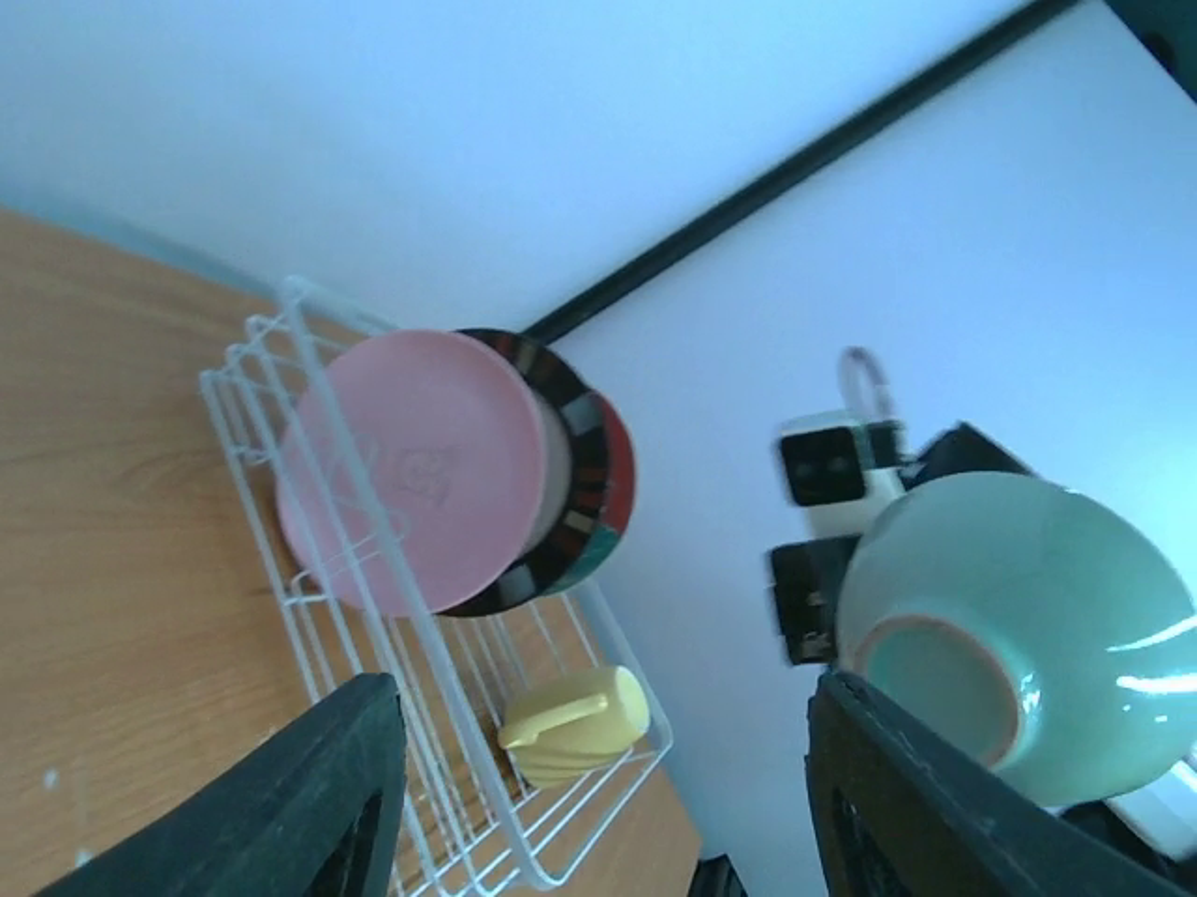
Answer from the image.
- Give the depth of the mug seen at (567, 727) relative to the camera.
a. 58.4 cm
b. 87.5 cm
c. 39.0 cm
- a
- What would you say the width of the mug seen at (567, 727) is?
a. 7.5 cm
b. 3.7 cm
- a
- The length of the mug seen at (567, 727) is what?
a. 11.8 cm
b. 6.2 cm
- a
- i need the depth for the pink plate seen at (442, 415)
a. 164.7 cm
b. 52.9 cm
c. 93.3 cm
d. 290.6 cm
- b
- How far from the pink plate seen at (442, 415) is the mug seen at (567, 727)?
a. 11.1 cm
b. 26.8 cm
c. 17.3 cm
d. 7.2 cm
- b
